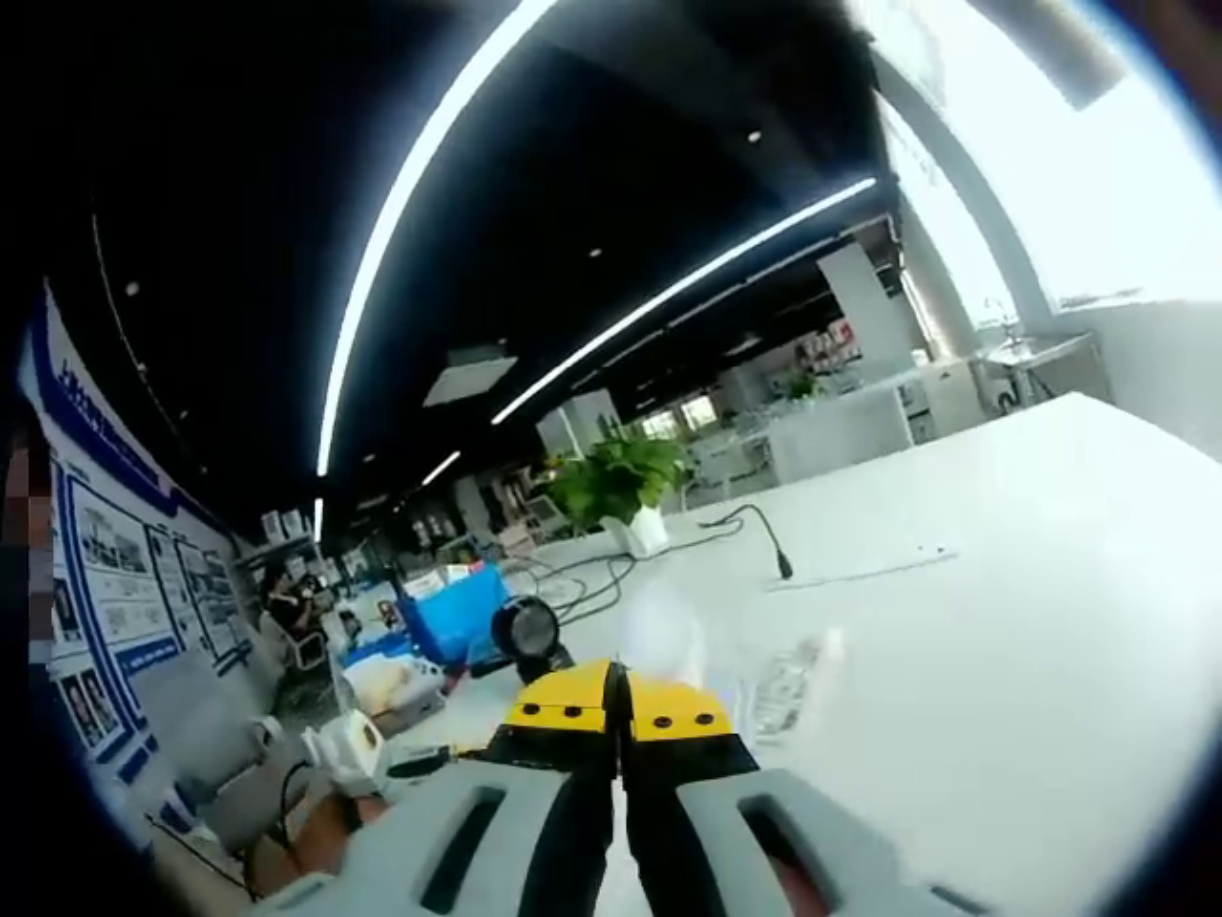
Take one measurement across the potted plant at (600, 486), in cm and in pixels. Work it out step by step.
Actual size: about 27.4 cm
Opposite edges: (556, 475), (658, 501)
Size in pixels = sqrt((658 - 556)^2 + (501 - 475)^2) = 105 px
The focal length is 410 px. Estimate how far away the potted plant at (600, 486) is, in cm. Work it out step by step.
Depth = focal length * actual size / size in pixels = 410 * 27.4 / 105 = 107.0 cm
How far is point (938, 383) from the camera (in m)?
2.185
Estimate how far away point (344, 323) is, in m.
2.083
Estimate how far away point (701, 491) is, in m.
4.429
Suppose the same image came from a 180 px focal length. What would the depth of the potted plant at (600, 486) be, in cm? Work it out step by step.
Depth = focal length * actual size / size in pixels = 180 * 27.4 / 105 = 47.0 cm
